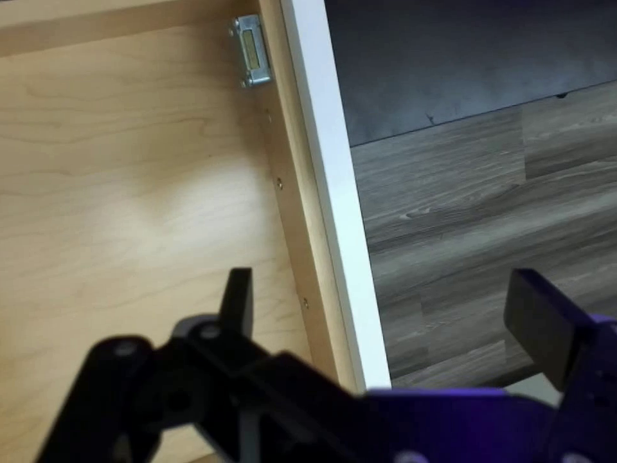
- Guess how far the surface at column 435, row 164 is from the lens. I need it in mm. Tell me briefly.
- From the viewpoint of this photo, the surface at column 435, row 164 is 1250 mm away.
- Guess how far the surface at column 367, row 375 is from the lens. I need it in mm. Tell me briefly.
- From the viewpoint of this photo, the surface at column 367, row 375 is 331 mm away.
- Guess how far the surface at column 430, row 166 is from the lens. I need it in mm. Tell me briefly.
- From the viewpoint of this photo, the surface at column 430, row 166 is 1247 mm away.
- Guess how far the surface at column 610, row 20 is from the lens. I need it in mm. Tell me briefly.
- From the viewpoint of this photo, the surface at column 610, row 20 is 408 mm away.
